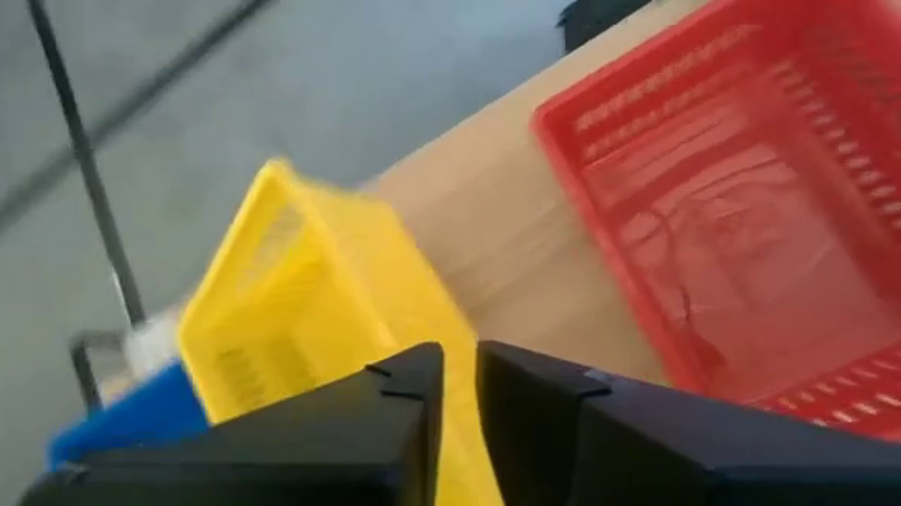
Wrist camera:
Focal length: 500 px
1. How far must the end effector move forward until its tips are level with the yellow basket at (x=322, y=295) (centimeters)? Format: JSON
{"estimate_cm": 14.6}
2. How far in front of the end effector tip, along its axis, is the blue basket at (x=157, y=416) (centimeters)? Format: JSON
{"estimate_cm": 12.6}
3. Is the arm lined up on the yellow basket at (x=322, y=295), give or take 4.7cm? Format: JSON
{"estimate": false}
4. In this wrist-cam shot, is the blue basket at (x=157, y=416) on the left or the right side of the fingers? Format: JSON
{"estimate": "left"}
